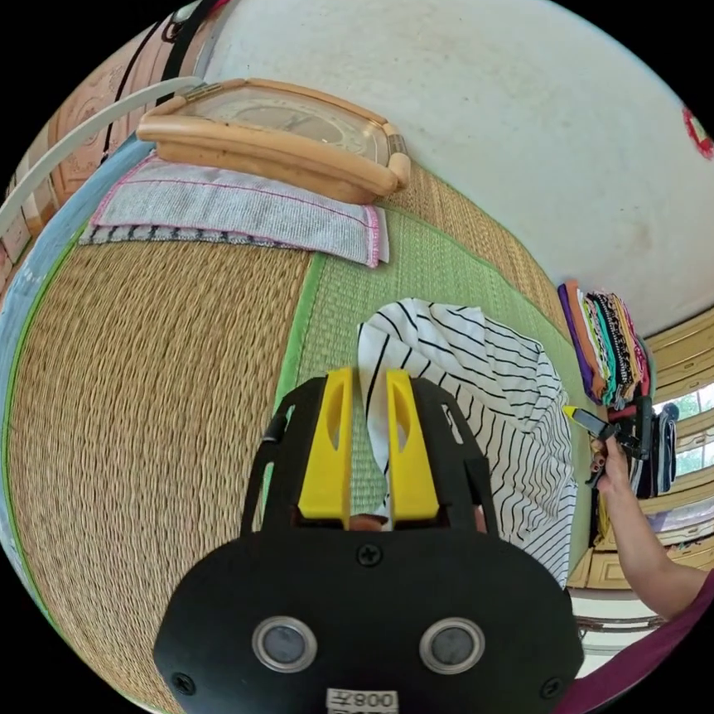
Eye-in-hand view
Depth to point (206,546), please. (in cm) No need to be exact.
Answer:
12
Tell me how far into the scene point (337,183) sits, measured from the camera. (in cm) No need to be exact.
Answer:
27
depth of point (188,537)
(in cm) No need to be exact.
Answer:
12
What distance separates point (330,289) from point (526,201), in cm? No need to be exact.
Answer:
80
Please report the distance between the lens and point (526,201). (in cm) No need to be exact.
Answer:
55
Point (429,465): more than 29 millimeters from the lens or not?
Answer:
yep
